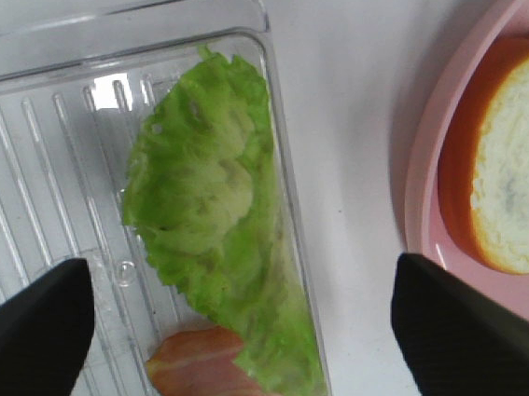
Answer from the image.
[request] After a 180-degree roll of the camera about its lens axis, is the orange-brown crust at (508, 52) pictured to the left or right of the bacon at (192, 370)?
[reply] Left
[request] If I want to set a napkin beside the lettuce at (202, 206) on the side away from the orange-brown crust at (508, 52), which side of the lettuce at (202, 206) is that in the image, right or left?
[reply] Left
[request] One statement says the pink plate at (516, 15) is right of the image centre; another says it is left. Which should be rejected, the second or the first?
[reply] The second
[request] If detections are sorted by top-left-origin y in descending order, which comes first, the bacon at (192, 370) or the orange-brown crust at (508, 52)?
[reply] The bacon
